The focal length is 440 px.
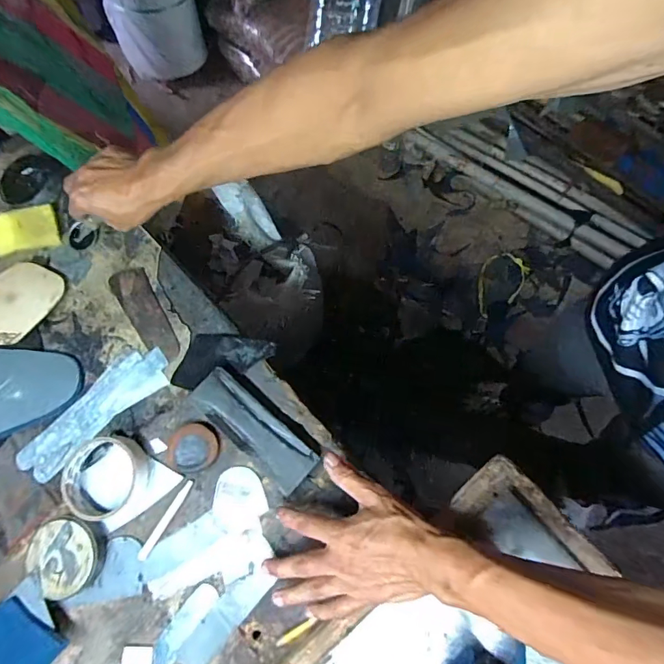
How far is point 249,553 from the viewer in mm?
461

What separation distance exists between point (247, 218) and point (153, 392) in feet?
1.206

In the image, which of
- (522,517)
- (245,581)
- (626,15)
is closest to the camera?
(626,15)

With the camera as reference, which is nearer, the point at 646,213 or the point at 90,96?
the point at 90,96

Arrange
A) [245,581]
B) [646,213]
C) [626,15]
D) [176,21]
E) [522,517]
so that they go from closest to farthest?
[626,15], [522,517], [245,581], [646,213], [176,21]

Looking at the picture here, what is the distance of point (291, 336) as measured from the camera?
4.204ft

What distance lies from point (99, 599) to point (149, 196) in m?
0.416

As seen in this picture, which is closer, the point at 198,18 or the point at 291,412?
the point at 291,412

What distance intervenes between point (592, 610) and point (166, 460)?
0.398 m

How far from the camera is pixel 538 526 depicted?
404 mm

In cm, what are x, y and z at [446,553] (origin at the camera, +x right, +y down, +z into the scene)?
(9.0, 17.3, 35.6)

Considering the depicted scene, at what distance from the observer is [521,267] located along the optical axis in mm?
1387

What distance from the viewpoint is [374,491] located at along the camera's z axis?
1.356 feet

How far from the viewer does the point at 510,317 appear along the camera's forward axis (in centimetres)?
135.6

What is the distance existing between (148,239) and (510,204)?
1.210 meters

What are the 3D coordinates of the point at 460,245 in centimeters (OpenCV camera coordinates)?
(41.9, -28.6, 142.8)

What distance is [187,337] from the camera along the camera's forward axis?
1.742 feet

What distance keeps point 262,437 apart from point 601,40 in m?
0.417

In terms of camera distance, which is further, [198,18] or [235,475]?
[198,18]

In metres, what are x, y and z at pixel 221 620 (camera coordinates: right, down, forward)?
(-0.112, 0.288, 0.457)

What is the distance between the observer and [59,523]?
1.527 feet

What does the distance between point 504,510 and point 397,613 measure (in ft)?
0.443

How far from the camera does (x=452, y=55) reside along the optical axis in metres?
0.235
